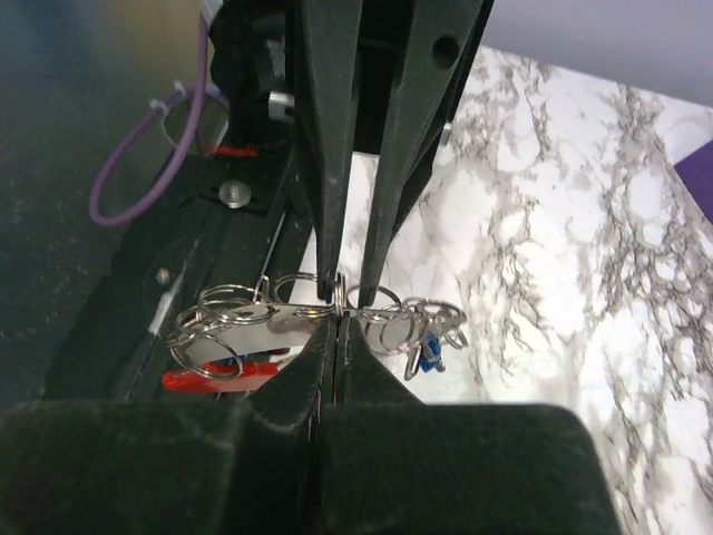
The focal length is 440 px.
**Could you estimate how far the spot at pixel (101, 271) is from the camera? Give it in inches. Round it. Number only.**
14

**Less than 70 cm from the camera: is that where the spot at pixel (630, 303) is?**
Yep.

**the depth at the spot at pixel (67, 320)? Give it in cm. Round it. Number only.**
34

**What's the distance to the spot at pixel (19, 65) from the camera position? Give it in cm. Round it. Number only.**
46

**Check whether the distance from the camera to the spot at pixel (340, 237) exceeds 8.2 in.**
Nope.

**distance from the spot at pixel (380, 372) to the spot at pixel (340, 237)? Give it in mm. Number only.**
58

